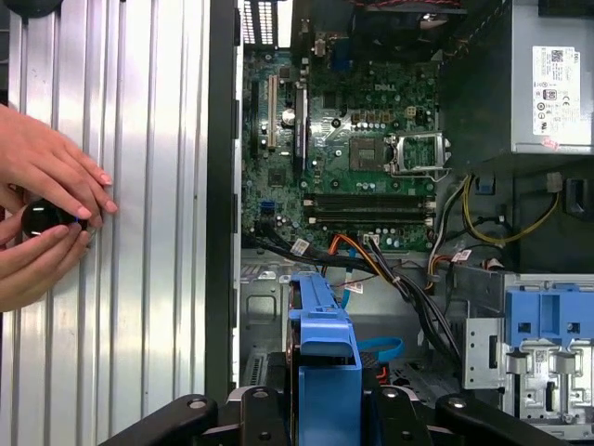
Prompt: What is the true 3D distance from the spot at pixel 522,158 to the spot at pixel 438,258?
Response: 146 millimetres

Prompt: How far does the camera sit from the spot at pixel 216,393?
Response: 290 millimetres

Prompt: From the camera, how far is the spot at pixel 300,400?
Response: 122 millimetres

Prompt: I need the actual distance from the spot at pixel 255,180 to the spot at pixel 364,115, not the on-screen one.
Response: 156 millimetres

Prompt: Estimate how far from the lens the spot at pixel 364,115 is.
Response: 453 millimetres

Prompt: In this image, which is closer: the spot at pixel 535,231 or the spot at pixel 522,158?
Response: the spot at pixel 522,158

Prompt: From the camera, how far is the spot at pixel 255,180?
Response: 447 millimetres

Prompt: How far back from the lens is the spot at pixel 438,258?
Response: 435 millimetres

